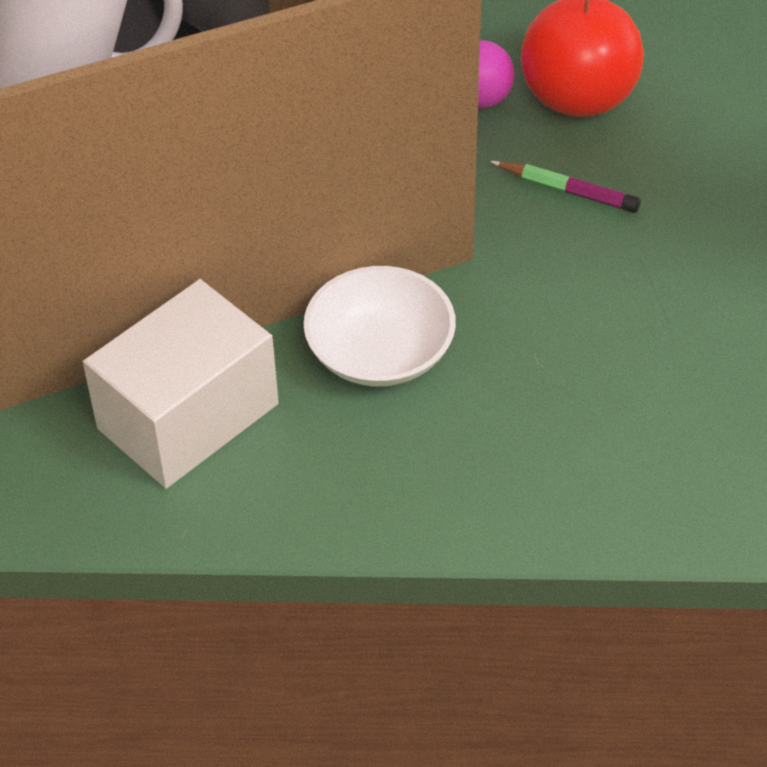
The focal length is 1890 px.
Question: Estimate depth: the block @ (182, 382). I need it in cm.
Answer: Approx. 99.4 centimeters.

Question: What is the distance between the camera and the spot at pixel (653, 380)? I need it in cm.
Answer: Approx. 106.9 centimeters.

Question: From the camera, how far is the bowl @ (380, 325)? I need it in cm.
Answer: Approx. 109.2 centimeters.

